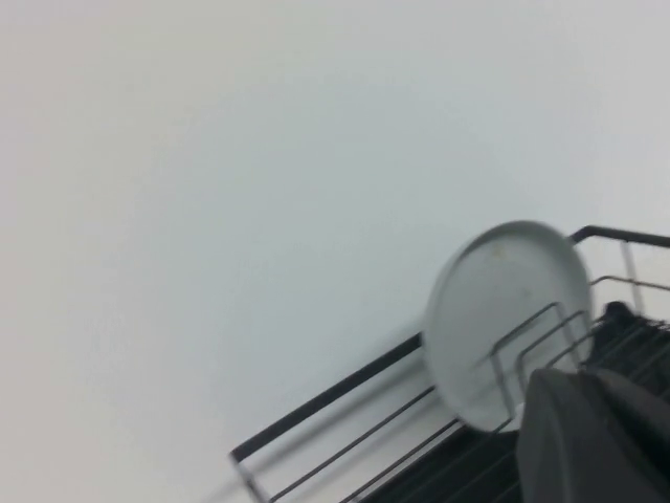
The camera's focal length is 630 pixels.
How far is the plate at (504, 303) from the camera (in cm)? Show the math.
Actual size ≈ 17.5 cm
Opposite edges: (438, 389), (569, 239)
Size in the image = √((569 - 438)² + (389 - 239)²) = 199 px
Distance = focal length × actual size / size in the image = 630 × 17.5 / 199 = 55.4 cm
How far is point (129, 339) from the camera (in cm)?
50.5
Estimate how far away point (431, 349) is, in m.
0.520
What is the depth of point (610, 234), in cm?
60.7
